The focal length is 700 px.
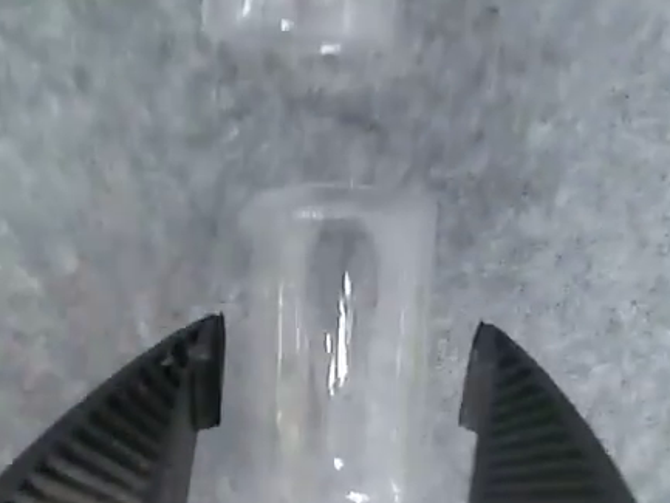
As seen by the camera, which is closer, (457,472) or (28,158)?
(28,158)

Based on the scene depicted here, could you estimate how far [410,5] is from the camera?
0.177 metres

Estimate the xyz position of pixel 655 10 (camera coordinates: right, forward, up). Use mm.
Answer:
(89, 197, 67)

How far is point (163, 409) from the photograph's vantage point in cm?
10.5

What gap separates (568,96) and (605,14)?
24 mm

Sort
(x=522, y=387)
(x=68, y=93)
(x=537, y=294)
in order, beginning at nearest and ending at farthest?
(x=522, y=387) → (x=68, y=93) → (x=537, y=294)

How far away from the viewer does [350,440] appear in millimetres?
196

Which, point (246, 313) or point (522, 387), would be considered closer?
point (522, 387)

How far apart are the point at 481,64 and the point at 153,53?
85 millimetres

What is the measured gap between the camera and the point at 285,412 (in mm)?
189

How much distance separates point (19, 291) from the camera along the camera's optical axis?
0.539 ft

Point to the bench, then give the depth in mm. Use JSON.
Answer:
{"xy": [22, 167], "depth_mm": 159}

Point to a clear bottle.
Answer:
[331, 446]

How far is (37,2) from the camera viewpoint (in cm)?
15.3

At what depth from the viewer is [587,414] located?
0.710ft

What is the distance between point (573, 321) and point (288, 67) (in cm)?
11.1

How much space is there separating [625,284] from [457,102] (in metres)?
0.076

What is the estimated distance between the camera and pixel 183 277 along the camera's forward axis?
0.574 ft

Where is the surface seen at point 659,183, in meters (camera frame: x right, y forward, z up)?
(0.094, 0.208, 0.020)
